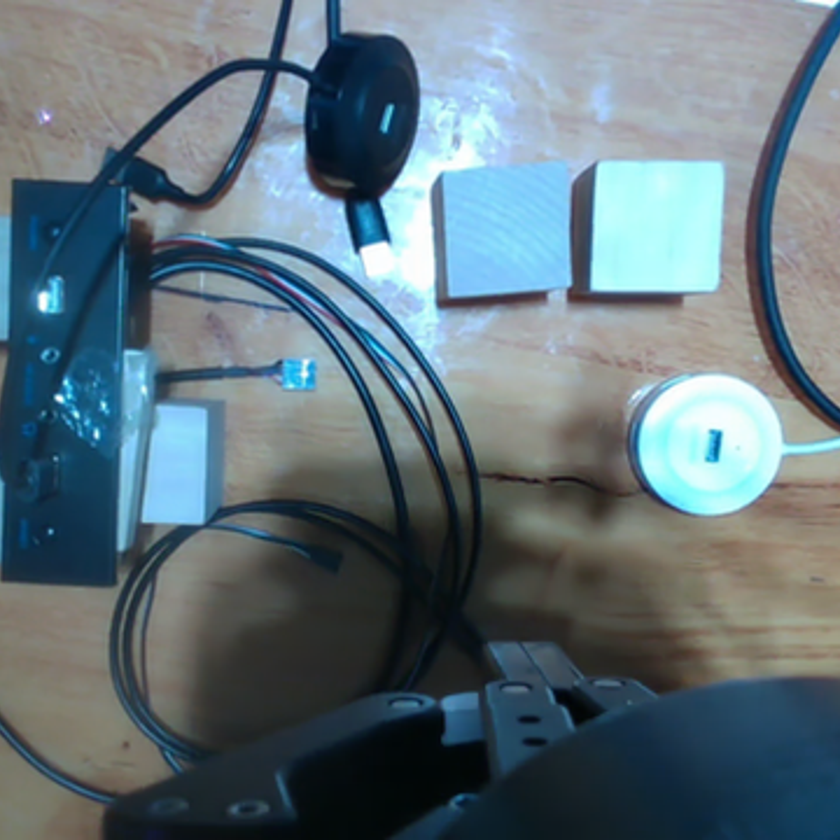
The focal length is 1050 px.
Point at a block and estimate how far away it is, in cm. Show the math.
Pixel: (502, 206)
Endpoints: (434, 235), (569, 228)
Apparent span = √((569 - 434)² + (235 - 228)²) = 135 px
Actual span ≈ 5.2 cm
Depth = focal length · actual span / apparent span = 1050 · 5.2 / 135 = 40.4 cm
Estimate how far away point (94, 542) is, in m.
0.389
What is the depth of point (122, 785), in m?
0.486
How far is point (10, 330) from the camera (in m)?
0.385
